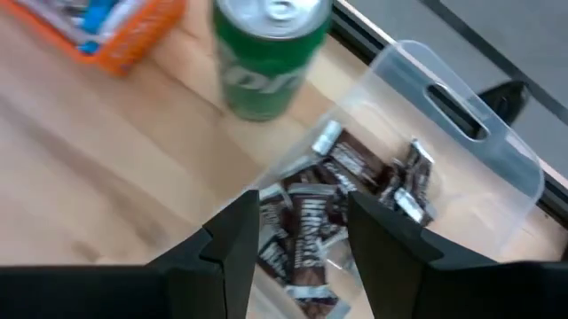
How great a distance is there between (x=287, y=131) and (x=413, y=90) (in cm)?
12.1

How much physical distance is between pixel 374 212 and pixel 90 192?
22.3 cm

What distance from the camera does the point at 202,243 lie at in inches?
2.63

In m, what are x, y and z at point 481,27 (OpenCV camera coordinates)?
(0.928, -0.615, 1.340)

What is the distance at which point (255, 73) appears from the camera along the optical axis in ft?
0.521

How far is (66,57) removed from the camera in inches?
9.39

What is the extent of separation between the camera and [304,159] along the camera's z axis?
23.4cm

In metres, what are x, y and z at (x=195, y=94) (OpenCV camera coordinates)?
(-0.075, -0.055, 0.249)

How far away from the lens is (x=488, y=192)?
0.271 meters

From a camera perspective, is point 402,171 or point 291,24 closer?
point 291,24

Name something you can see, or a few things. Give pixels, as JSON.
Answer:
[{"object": "clear basket", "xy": [461, 133]}]

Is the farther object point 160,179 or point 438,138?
point 438,138

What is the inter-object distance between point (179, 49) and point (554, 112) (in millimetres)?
1708

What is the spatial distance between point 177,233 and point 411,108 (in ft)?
0.776

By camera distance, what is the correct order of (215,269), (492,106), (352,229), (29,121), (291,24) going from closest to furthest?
1. (215,269)
2. (352,229)
3. (291,24)
4. (29,121)
5. (492,106)

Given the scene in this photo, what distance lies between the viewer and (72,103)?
0.232 meters

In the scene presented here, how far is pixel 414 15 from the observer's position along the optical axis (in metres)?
1.331

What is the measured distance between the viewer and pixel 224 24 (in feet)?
0.457
